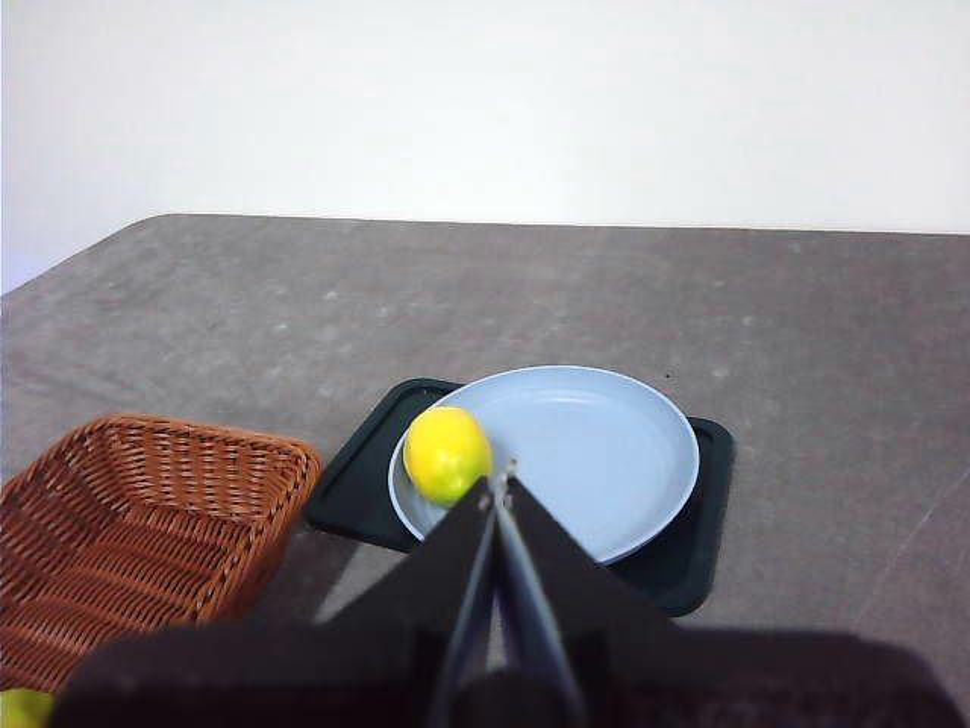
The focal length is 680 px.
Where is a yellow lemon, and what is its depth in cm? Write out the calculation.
Pixel: (446, 452)
Endpoints: (411, 481), (477, 423)
Size in the image = sqrt((477 - 411)^2 + (481 - 423)^2) = 88 px
Real size: about 5.5 cm
Depth = focal length * real size / size in the image = 680 * 5.5 / 88 = 42.5 cm
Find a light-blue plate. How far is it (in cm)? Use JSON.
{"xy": [607, 455], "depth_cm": 46.2}
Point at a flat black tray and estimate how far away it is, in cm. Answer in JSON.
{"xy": [356, 470], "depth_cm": 49.2}
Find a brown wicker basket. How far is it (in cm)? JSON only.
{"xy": [137, 517], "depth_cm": 46.8}
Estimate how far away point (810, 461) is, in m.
0.452
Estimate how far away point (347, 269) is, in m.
0.785
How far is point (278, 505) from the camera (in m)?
0.383
